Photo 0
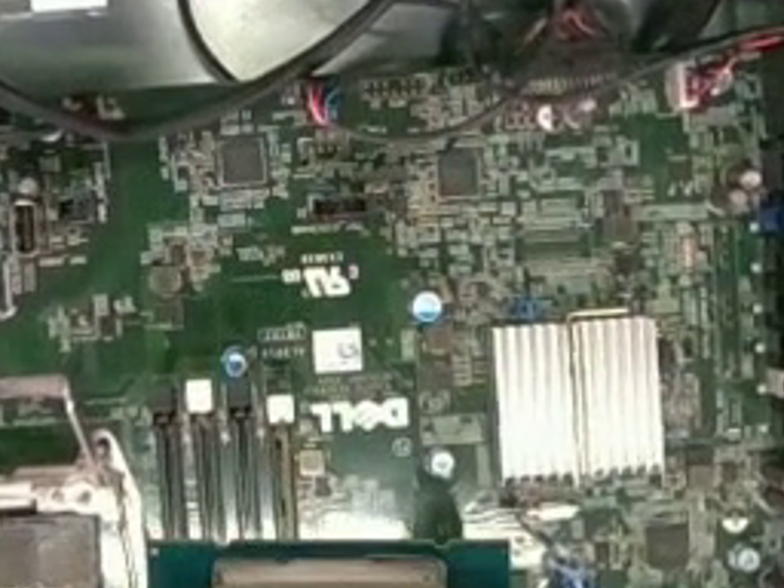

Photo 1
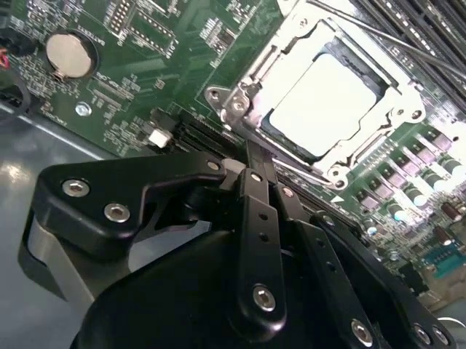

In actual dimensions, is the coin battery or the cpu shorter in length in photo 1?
The coin battery.
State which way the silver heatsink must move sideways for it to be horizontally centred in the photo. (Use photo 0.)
Left.
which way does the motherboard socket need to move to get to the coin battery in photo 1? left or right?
Left.
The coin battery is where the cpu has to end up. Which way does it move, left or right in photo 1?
Left.
